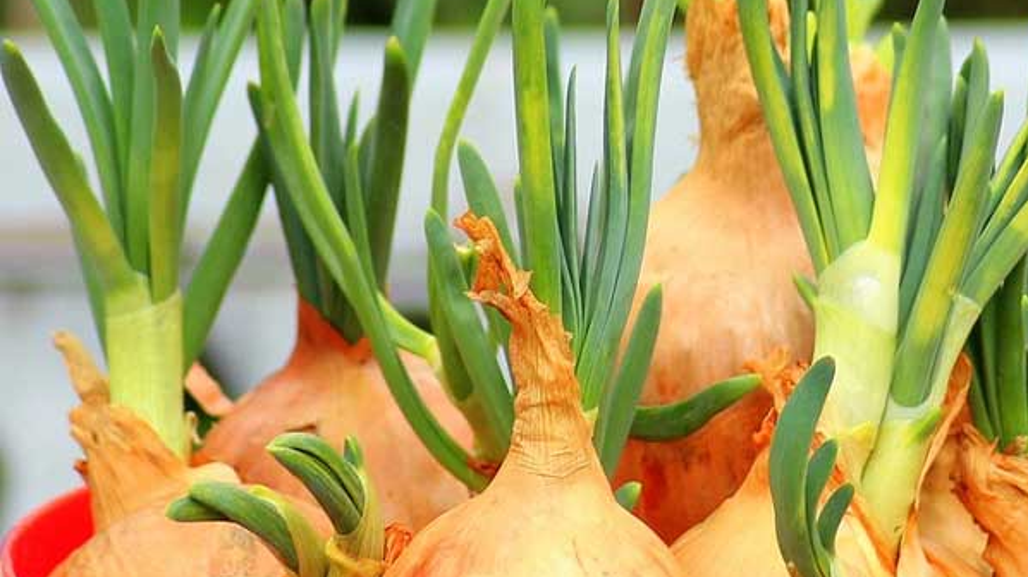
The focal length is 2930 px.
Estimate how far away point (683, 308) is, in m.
0.528
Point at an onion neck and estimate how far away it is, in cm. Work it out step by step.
Position in the image: (532, 364)
Edge pixels: (487, 220), (569, 474)
Apparent size = sqrt((569 - 487)^2 + (474 - 220)^2) = 267 px
Physical size: about 4.2 cm
Distance from the camera = focal length * physical size / apparent size = 2930 * 4.2 / 267 = 46.1 cm
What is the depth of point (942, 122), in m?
0.525
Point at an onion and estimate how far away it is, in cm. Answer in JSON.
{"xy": [734, 272], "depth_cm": 53.0}
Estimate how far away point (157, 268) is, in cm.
55.1
